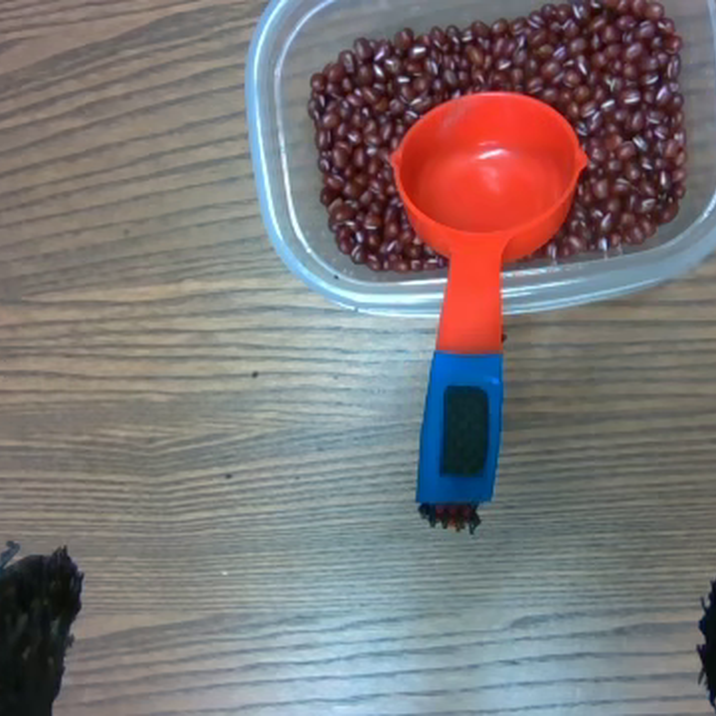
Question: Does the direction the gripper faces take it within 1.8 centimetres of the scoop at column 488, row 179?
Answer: No.

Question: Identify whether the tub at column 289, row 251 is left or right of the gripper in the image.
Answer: Left.

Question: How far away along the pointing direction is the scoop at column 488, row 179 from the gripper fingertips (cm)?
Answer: Approximately 17.8 centimetres.

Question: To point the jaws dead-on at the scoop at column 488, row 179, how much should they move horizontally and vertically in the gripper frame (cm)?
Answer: Right: 3.3 centimetres and up: 3.0 centimetres.

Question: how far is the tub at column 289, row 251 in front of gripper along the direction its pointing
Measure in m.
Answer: Approximately 0.139 metres.

